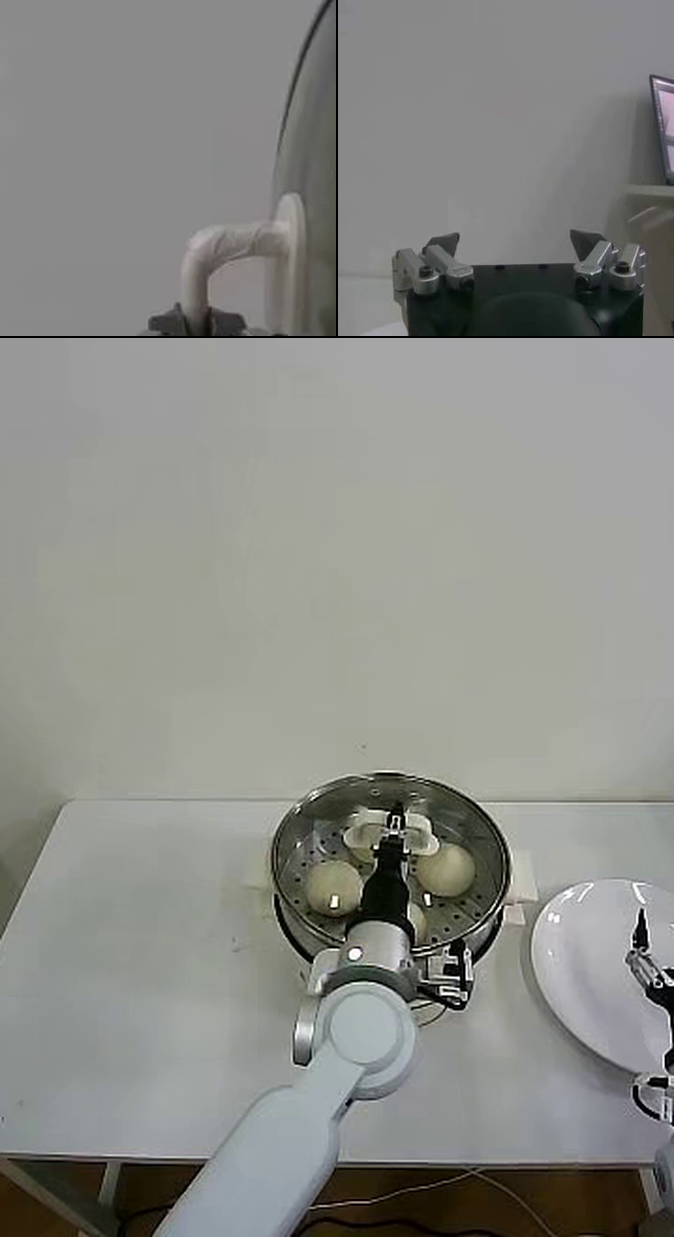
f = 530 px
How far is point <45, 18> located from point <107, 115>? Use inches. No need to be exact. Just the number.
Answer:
4
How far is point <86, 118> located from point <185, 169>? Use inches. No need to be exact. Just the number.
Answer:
4
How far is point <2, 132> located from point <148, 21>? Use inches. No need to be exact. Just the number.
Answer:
7
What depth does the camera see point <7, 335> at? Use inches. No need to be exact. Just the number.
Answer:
18
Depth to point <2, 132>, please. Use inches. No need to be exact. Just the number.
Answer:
19
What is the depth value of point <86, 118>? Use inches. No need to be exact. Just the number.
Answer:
19
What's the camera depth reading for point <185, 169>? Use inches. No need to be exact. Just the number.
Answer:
19
